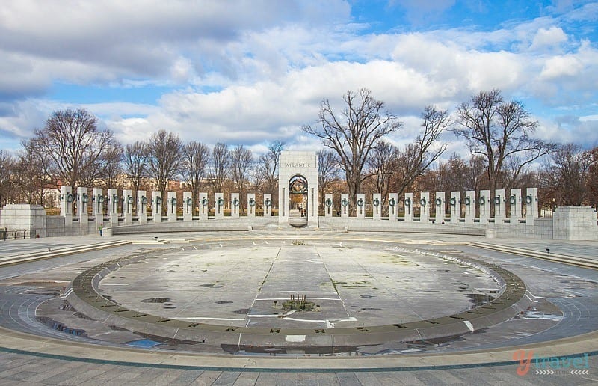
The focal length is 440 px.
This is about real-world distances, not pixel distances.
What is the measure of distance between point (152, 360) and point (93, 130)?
53.9 meters

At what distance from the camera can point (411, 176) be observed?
5894 cm

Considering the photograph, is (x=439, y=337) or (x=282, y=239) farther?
(x=282, y=239)

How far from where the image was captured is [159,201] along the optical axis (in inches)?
1804

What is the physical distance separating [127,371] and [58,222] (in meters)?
34.0

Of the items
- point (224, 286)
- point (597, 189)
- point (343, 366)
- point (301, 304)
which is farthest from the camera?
point (597, 189)

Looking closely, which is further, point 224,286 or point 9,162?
point 9,162

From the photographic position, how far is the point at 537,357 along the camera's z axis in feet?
23.4

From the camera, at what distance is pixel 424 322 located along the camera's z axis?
32.6 ft

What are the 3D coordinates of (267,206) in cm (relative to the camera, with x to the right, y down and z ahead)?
(-361, 152, 5116)

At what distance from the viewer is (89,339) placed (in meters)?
9.18

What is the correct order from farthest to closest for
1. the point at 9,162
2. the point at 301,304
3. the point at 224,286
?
the point at 9,162 > the point at 224,286 > the point at 301,304

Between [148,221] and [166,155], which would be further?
[166,155]

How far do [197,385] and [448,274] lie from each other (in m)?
14.2

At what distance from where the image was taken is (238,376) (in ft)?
21.1

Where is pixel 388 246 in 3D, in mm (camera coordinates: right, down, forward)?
(5772, 3454, 28375)

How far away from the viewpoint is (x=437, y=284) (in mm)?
15641

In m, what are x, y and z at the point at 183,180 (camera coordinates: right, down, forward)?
(-18.51, -1.98, 70.38)

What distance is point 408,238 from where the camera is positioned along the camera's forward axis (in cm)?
3528

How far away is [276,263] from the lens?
818 inches

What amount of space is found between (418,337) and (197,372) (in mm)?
4831

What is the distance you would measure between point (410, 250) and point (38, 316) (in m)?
20.5

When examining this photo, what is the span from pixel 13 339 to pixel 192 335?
10.6 ft
